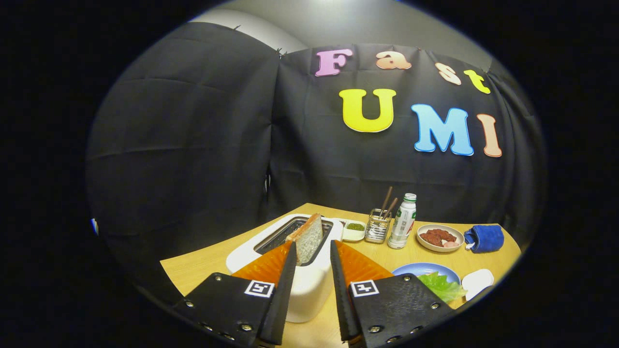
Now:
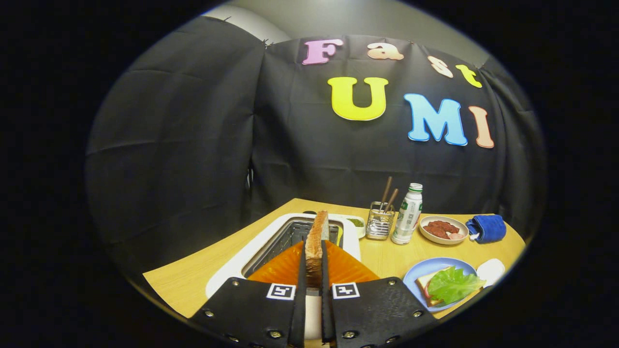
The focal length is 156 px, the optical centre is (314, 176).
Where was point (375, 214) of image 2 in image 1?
[374, 220]
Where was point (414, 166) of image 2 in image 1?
[419, 176]
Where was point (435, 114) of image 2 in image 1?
[442, 125]
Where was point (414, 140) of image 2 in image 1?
[420, 151]
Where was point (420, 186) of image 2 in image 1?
[413, 196]
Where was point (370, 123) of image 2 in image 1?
[378, 134]
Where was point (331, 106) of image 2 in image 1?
[342, 118]
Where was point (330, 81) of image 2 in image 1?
[341, 93]
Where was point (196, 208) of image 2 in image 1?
[216, 208]
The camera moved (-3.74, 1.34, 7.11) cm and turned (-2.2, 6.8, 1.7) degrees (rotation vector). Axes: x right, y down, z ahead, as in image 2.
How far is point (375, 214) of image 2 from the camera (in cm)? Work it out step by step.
In image 1: (374, 220)
Lens distortion: too large to triangulate
Depth ≈ 41.5 cm
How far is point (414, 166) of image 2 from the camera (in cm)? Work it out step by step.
In image 1: (419, 176)
Lens distortion: too large to triangulate
Depth ≈ 63.5 cm
